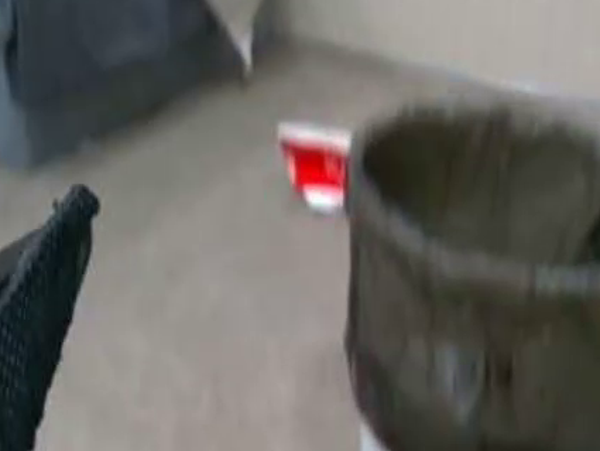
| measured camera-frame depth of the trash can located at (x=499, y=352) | 44.1 cm |
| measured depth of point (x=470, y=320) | 44.0 cm |
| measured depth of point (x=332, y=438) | 68.0 cm |
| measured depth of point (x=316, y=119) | 131.7 cm |
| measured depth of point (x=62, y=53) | 107.3 cm |
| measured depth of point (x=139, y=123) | 128.4 cm |
